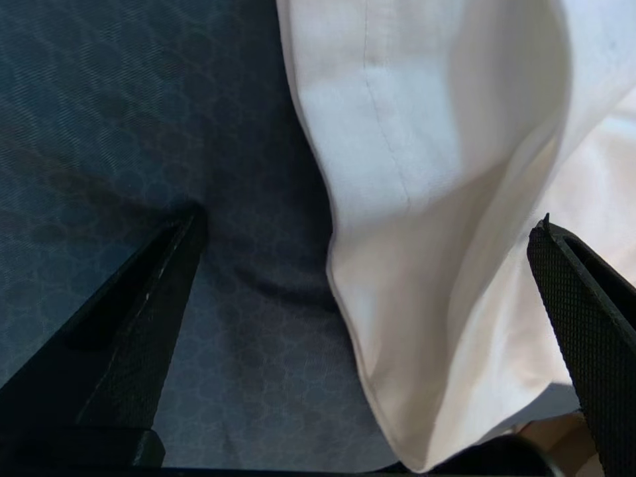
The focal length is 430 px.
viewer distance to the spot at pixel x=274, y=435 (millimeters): 145
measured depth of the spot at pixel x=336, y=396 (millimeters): 150
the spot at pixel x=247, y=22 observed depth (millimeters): 104
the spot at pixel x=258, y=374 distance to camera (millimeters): 134
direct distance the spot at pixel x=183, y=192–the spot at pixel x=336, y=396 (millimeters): 87
